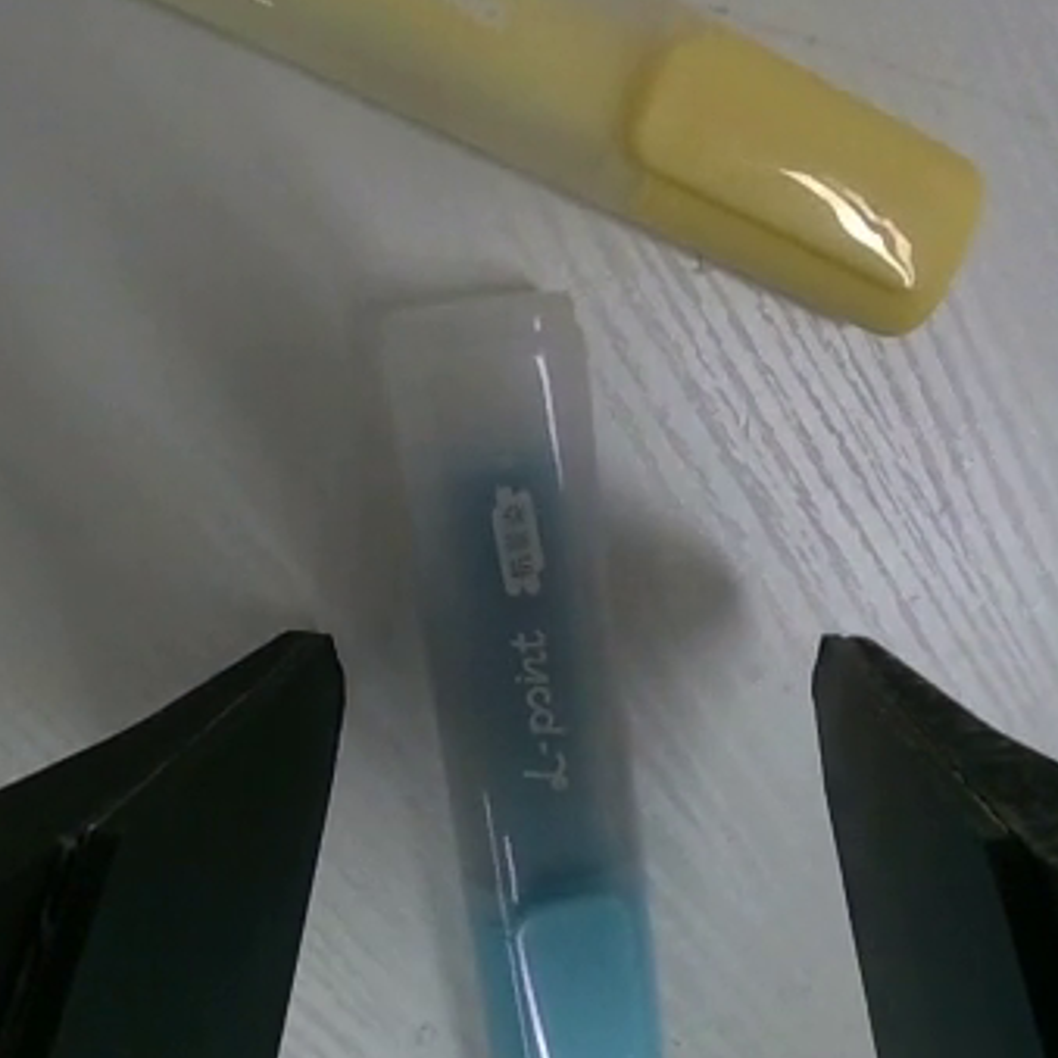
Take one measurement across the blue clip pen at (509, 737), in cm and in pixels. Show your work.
Physical span ≈ 2.1 cm
Edges: (445, 745), (615, 724)
Span in the image = √((615 − 445)² + (745 − 724)²) = 171 px
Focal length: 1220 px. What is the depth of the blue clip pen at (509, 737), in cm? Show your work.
Depth = focal length × physical span ÷ span in the image = 1220 × 2.1 ÷ 171 = 15.0 cm
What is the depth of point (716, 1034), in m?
0.179
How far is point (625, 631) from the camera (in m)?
0.160
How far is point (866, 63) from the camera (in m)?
0.149
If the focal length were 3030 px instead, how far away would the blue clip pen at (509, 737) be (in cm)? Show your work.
Depth = focal length × physical span ÷ span in the image = 3030 × 2.1 ÷ 171 = 37.2 cm
